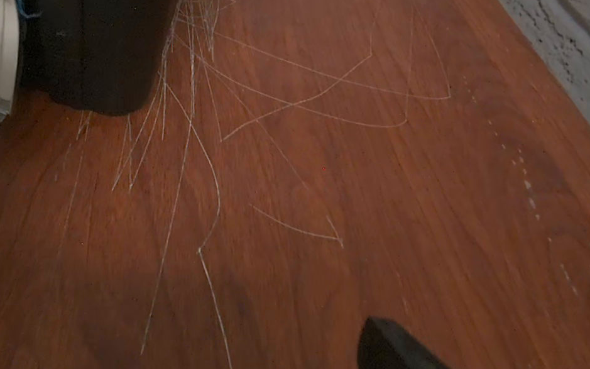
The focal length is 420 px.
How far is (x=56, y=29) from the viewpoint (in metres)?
0.14

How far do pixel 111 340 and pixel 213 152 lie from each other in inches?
3.48

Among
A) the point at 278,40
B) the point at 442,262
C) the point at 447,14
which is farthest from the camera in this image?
the point at 447,14

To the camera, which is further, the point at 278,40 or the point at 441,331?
the point at 278,40

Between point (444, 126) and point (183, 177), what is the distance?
15.7 cm

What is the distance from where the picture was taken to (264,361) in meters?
0.17

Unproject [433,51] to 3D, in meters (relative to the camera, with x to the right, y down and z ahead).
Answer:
(0.085, -0.083, 0.305)

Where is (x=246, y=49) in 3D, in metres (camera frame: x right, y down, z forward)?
(-0.028, -0.074, 0.243)

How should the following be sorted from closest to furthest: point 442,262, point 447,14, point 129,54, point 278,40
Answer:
point 129,54, point 442,262, point 278,40, point 447,14

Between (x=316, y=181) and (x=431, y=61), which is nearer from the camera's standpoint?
(x=316, y=181)

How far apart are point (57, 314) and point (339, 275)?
0.11 meters

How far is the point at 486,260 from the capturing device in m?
0.23

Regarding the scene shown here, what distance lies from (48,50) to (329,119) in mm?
148

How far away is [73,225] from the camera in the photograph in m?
0.16

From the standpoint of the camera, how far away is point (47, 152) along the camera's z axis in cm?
16.4

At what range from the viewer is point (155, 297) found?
160 millimetres

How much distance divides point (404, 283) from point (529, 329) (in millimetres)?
53

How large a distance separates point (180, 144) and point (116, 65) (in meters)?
0.05

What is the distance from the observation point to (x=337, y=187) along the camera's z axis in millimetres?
220

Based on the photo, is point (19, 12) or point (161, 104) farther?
point (161, 104)

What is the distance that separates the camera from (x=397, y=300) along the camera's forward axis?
20.4cm

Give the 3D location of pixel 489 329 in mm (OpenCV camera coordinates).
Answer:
(73, 51, 216)

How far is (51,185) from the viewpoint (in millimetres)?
159
